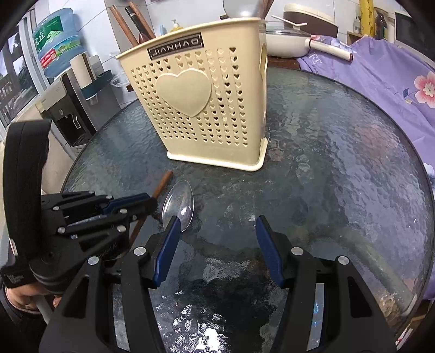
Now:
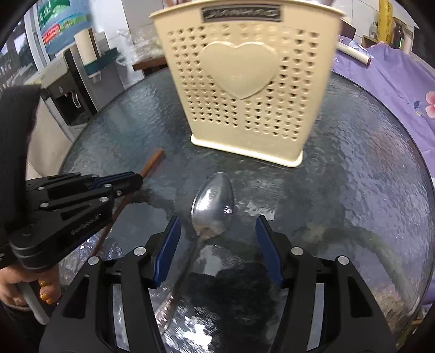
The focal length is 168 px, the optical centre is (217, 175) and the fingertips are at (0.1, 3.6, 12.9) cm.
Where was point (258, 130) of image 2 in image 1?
[214, 141]
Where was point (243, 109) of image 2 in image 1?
[197, 124]
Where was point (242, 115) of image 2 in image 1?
[198, 130]
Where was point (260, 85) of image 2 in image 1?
[203, 102]
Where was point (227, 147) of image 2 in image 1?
[196, 158]
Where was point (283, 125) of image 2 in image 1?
[232, 133]
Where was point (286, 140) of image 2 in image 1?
[240, 146]
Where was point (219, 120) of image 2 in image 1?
[183, 136]
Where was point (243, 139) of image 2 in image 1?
[206, 151]
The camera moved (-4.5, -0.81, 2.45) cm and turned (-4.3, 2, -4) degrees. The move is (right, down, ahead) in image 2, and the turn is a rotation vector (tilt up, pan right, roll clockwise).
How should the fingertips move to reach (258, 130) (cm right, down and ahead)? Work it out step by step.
Match in image 1: (214, 141)
Lens distortion: small
Corrected for the turn = (214, 141) rotated by (4.3, -2, 4) degrees = (211, 127)
Parallax in x = 211 - 258 = -47 px
Pixels from centre = 211 - 217 = -6 px
Depth = (focal length * move right - pixels from centre * move ahead) / parallax = (168 * (-4.5) - (-6) * 2.45) / (-47) = (-756 - (-14.7)) / (-47) = -741.3 / (-47) = 15.8 cm
Right of the camera ≈ 4.0 cm
Down from the camera ≈ -4.4 cm
From the fingertips = (right, down, depth) - fingertips = (4.0, -4.4, 15.8) - (0.1, 3.6, 12.9) = (3.9, -8.0, 2.9) cm
Would the fingertips close on that exact spot? no
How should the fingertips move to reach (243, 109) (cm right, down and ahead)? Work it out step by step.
Match in image 1: (197, 124)
Lens distortion: small
Corrected for the turn = (197, 124) rotated by (4.3, -2, 4) degrees = (195, 108)
Parallax in x = 195 - 243 = -48 px
Pixels from centre = 195 - 217 = -22 px
Depth = (focal length * move right - pixels from centre * move ahead) / parallax = (168 * (-4.5) - (-22) * 2.45) / (-48) = (-756 - (-53.9)) / (-48) = -702.1 / (-48) = 14.6 cm
Right of the camera ≈ 2.4 cm
Down from the camera ≈ -6.1 cm
From the fingertips = (right, down, depth) - fingertips = (2.4, -6.1, 14.6) - (0.1, 3.6, 12.9) = (2.3, -9.7, 1.7) cm
Would the fingertips close on that exact spot? no
